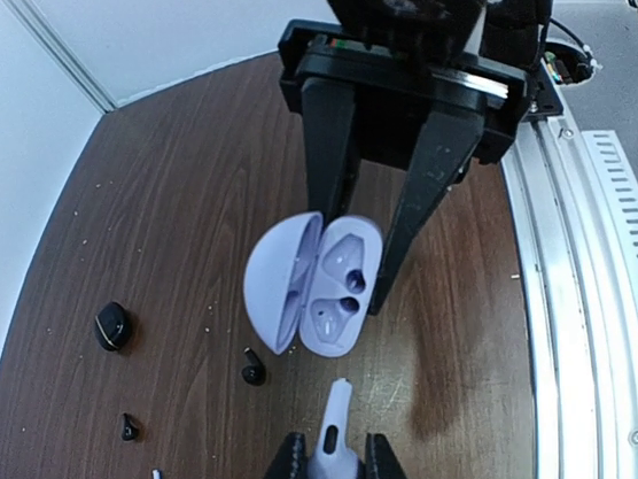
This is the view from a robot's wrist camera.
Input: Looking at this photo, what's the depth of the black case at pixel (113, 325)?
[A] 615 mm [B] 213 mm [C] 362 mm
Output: [C] 362 mm
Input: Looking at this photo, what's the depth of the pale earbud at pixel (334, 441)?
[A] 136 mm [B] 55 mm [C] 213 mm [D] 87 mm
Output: [D] 87 mm
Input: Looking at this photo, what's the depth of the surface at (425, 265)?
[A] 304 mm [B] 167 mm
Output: [A] 304 mm
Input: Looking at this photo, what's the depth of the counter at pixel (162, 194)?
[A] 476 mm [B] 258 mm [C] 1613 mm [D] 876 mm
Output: [A] 476 mm
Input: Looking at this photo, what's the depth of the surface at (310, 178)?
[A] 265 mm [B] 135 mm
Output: [B] 135 mm
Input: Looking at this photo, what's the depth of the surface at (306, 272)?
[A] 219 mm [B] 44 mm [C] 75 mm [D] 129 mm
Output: [D] 129 mm
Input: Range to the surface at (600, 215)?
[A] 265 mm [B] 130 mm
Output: [A] 265 mm
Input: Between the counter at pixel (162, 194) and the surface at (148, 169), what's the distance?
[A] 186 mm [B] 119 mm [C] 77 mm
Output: [C] 77 mm
